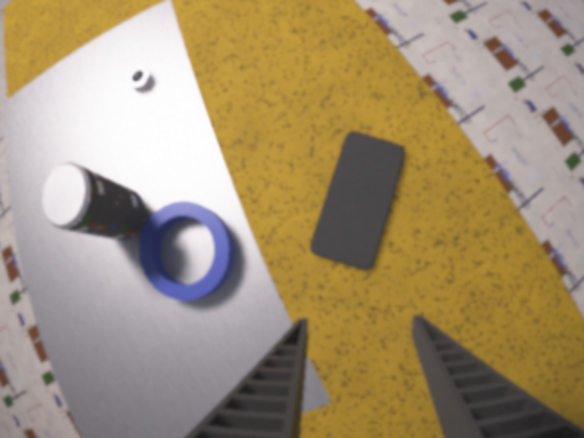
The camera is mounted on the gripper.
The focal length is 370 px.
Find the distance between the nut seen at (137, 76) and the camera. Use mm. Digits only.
457
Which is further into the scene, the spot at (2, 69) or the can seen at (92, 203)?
spot at (2, 69)
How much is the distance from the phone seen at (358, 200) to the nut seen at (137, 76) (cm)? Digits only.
34.0
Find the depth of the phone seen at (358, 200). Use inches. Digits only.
15.5
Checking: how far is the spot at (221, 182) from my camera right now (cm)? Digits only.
42.5
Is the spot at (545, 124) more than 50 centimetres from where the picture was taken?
Yes
